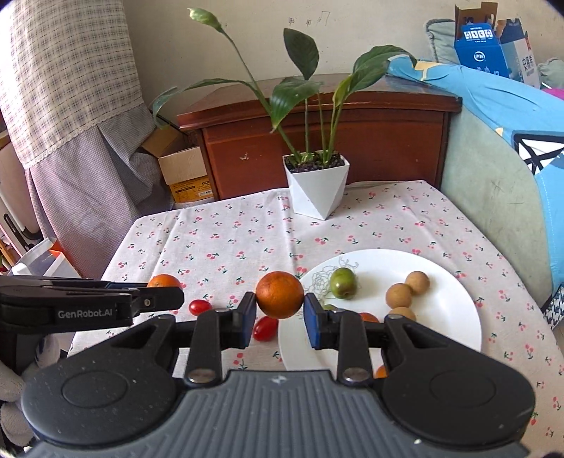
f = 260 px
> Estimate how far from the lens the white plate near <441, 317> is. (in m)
Roughly 0.224 m from the viewpoint.
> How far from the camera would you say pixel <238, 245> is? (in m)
Approximately 0.373 m.
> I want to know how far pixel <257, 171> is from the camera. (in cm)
44.7 cm, roughly.
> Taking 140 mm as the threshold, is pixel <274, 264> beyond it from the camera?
yep
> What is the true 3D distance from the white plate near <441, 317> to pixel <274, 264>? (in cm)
That's roughly 20.9 cm.
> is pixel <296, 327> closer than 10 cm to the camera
nope
